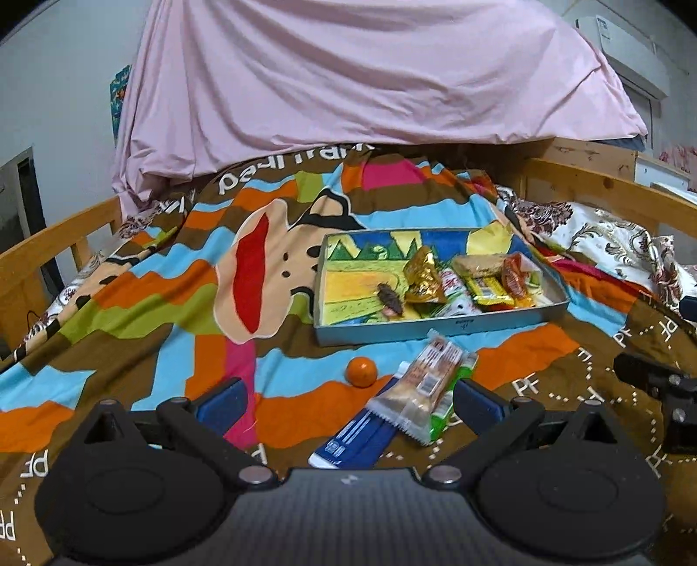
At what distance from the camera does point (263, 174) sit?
65.3 cm

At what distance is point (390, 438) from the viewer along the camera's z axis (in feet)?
0.828

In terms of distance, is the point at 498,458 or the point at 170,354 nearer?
the point at 498,458

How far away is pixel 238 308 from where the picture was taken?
0.433 metres

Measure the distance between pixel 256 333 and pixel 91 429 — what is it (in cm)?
32.9

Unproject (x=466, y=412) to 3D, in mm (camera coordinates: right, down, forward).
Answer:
(48, 46, 122)

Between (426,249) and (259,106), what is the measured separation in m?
0.608

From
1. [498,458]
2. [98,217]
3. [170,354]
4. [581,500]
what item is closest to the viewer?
[581,500]

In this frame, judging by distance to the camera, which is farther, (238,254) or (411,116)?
(411,116)

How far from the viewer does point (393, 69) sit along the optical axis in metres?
0.633

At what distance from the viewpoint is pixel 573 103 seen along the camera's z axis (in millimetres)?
579

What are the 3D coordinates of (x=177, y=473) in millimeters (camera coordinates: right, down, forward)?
(-35, 35, 52)

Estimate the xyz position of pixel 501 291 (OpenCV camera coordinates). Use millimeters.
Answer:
(206, -15, 407)

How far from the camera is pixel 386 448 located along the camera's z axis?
24.4 centimetres

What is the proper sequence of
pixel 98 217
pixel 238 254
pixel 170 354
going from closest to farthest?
pixel 170 354, pixel 238 254, pixel 98 217

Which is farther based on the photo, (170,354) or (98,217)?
(98,217)

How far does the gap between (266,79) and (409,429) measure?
34.80 inches

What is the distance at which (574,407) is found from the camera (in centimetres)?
25.2

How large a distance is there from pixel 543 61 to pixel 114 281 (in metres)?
1.066

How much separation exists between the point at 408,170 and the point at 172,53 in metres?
0.819

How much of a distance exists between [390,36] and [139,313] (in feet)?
2.735

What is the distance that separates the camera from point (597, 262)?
42.2 cm

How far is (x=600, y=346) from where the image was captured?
31.3cm
